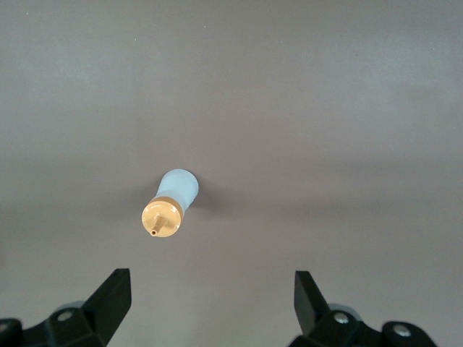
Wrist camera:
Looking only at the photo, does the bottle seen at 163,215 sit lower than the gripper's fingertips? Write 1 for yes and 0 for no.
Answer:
0
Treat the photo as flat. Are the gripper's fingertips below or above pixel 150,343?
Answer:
above
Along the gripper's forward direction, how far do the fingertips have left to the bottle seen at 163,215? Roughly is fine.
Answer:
21 centimetres
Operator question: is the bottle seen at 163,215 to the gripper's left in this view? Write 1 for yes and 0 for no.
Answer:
1
